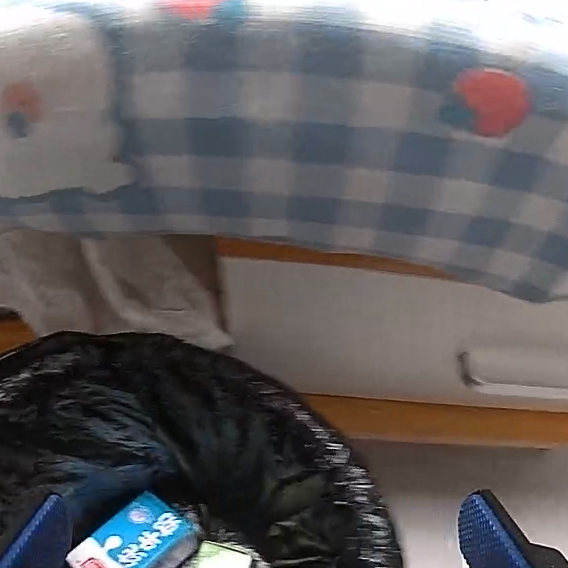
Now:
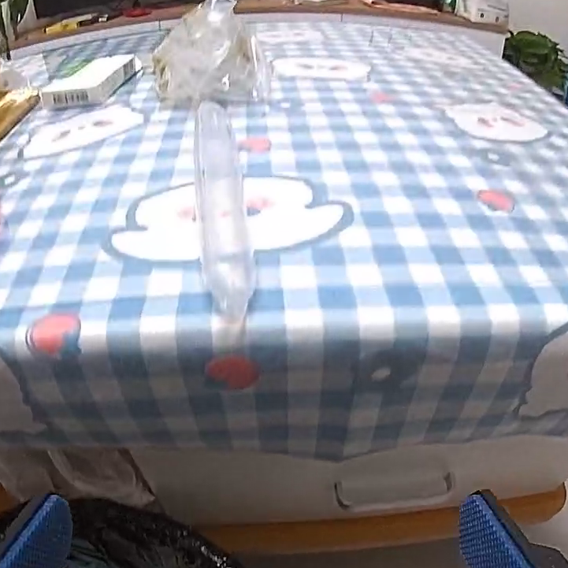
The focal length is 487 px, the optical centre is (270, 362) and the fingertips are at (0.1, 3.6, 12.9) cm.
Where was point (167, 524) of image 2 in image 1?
[252, 376]
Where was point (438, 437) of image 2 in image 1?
out of view
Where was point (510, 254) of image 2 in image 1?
out of view
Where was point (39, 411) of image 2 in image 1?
[131, 139]
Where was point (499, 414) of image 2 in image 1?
out of view
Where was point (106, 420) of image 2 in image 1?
[248, 161]
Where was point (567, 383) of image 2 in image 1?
out of view
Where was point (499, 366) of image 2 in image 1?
out of view
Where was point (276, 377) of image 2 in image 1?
[544, 128]
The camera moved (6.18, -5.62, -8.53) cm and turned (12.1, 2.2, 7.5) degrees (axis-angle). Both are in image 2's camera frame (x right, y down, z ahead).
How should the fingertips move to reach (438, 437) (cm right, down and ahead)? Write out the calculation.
Match in image 1: out of view, so can't triangulate
Estimated depth ≈ 25.6 cm
Right of the camera ≈ 9.3 cm
Down from the camera ≈ 4.1 cm
From the fingertips = (right, down, depth) - fingertips = (9.3, 4.1, 25.6) - (0.1, 3.6, 12.9) = (9.2, 0.5, 12.7) cm
If I closed now, would that point be between the fingertips? no
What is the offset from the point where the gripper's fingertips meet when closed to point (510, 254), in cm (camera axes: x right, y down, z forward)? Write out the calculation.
Match in image 1: out of view, so can't triangulate
Estimated depth ≈ 22.4 cm
Right of the camera ≈ 12.4 cm
Down from the camera ≈ -5.6 cm
From the fingertips = (right, down, depth) - fingertips = (12.4, -5.6, 22.4) - (0.1, 3.6, 12.9) = (12.3, -9.2, 9.5) cm
If I closed now, would that point be between the fingertips? no
